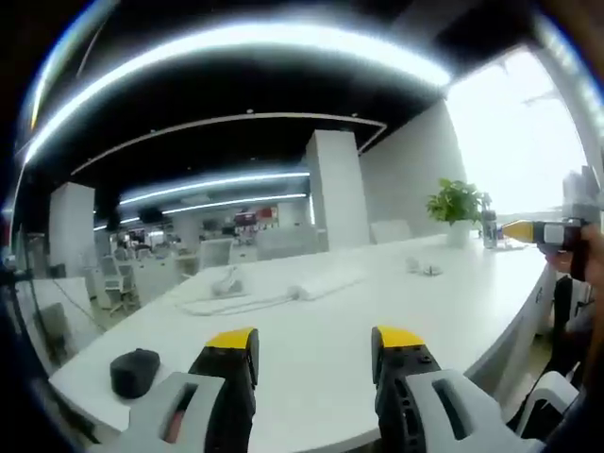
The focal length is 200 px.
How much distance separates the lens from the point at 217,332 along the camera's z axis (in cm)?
27.3

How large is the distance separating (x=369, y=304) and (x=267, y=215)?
170.87 inches

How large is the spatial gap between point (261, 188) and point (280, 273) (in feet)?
13.56

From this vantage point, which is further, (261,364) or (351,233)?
(351,233)

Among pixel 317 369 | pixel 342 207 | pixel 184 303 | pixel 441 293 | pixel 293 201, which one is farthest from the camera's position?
pixel 293 201

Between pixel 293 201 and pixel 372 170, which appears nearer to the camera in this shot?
pixel 372 170

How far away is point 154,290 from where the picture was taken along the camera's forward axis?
6.531 ft

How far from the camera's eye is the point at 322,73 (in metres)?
1.86

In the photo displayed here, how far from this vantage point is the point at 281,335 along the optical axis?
267 millimetres

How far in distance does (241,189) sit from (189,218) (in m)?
1.45

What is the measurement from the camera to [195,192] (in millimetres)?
4144

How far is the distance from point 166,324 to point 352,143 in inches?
140.91

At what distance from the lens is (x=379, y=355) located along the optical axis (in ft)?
0.26

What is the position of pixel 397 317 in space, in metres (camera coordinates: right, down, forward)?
(0.137, 0.126, 0.272)

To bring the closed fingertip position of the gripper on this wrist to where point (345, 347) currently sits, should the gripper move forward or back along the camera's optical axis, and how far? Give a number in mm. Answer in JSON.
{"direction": "forward", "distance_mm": 95}

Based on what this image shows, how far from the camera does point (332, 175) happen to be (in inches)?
123.62

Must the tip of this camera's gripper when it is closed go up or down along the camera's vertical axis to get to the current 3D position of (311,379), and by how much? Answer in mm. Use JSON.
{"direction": "down", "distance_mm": 95}

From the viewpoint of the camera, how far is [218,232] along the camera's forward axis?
422.1cm

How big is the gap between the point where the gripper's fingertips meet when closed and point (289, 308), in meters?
0.27

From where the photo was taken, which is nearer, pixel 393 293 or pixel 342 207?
pixel 393 293

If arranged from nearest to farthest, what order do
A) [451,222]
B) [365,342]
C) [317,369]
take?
[317,369], [365,342], [451,222]

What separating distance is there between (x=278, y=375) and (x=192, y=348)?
14.1 centimetres

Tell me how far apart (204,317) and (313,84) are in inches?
109.07

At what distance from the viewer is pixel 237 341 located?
8.8 cm

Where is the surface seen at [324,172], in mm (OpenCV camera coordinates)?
(237, -1031, 3110)

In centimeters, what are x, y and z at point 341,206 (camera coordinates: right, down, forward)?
(50.8, -48.4, 317.2)

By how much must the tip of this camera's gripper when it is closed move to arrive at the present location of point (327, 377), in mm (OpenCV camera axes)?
(21, 93, 44)
